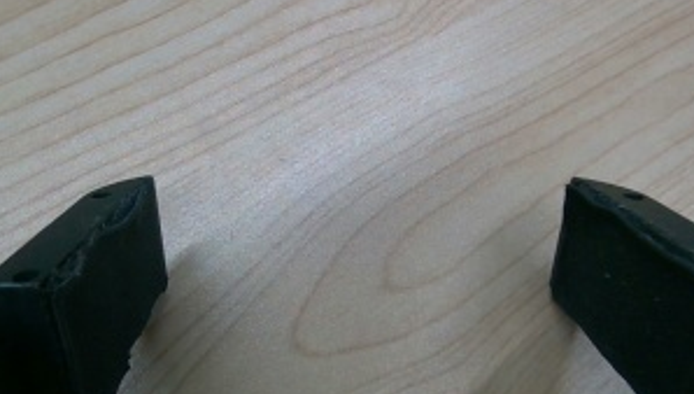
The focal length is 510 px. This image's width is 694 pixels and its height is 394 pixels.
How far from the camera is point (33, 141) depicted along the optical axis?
0.362 ft

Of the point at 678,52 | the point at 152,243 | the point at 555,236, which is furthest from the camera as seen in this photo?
the point at 678,52

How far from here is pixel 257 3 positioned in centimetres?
13.2

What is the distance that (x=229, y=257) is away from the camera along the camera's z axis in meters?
0.10

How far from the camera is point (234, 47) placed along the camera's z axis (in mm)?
125

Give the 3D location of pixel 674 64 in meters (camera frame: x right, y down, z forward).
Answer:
(0.081, -0.033, 0.129)

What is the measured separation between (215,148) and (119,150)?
21 mm

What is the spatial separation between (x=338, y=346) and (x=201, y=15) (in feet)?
0.29

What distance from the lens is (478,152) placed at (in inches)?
4.52

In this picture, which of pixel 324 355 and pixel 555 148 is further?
pixel 555 148

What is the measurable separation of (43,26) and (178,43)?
0.04 m

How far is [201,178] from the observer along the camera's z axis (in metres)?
0.11

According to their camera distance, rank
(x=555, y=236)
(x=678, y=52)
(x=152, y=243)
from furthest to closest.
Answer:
1. (x=678, y=52)
2. (x=555, y=236)
3. (x=152, y=243)

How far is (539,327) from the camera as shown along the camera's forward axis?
97 mm

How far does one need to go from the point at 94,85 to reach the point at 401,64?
74 mm

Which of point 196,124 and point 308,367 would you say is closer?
point 308,367

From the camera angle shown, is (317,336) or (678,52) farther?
(678,52)

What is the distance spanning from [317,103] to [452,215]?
40 mm

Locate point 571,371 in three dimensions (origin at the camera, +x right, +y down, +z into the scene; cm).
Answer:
(4.2, 3.3, 9.4)

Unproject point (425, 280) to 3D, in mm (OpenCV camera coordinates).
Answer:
(15, 17, 101)

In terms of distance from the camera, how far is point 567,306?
9.6 cm

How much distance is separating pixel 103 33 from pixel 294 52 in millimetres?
48

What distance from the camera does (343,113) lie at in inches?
4.65
